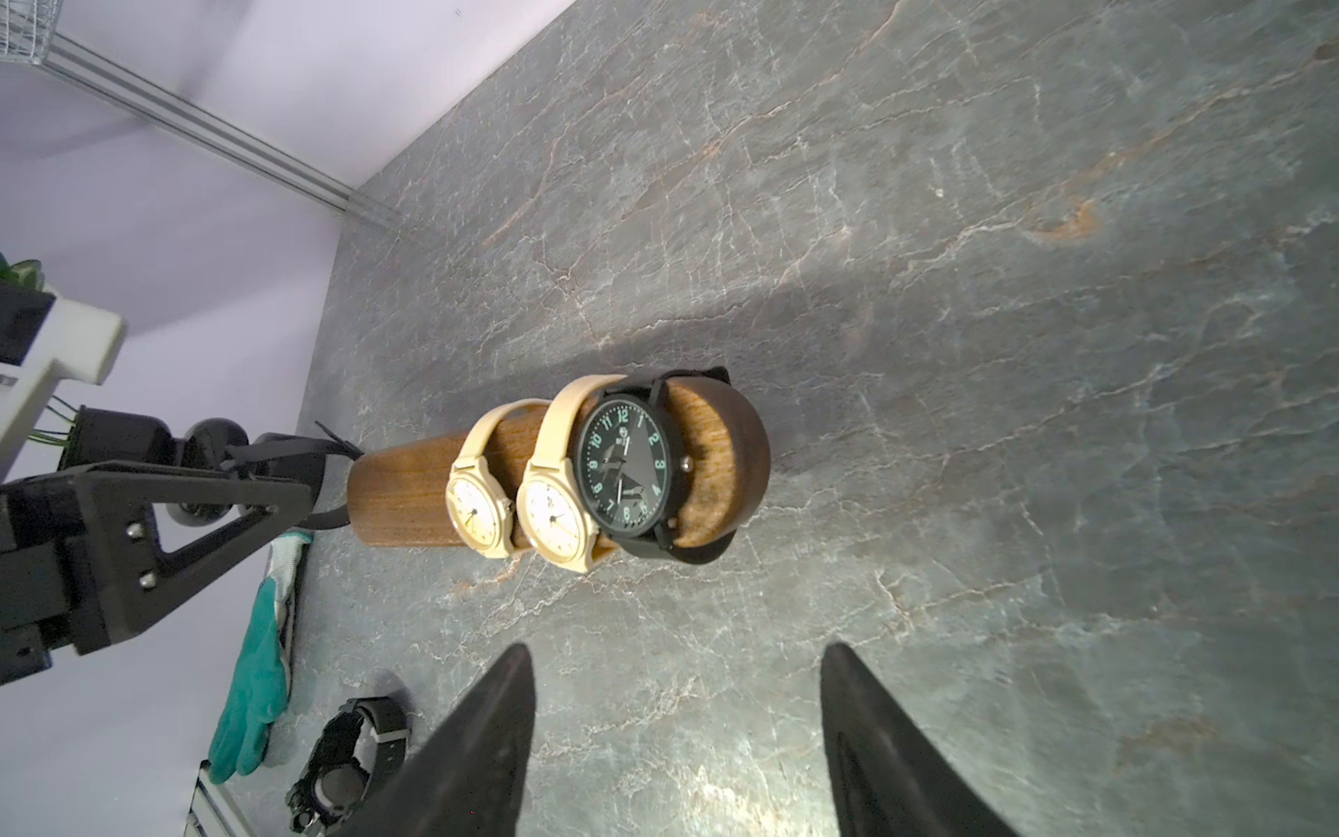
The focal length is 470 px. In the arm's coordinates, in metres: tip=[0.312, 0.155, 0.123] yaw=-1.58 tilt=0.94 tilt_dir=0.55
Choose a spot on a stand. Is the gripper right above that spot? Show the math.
Stand: pixel (724, 464)
Spot straight below the gripper: (844, 621)
Offset right in the picture ≈ -0.004 m
Offset up in the picture ≈ 0.045 m
Picture right, in the arm's axes = (cos(yaw), sin(yaw)) = (cos(-1.58), sin(-1.58)) = (-0.009, -1.000)
Picture up, in the arm's axes = (-sin(yaw), cos(yaw)) = (1.000, -0.009)
Move = offset right × picture right + offset up × picture up = -0.004 × (-0.009, -1.000) + 0.045 × (1.000, -0.009) = (0.045, 0.004) m
Goal = tip + move = (0.312, 0.155) + (0.045, 0.004) = (0.357, 0.159) m
Length of the move = √(0.045² + 0.004²) = 0.045 m
Lined up (within 0.02 m)? 0.045 ≥ 0.02, so no
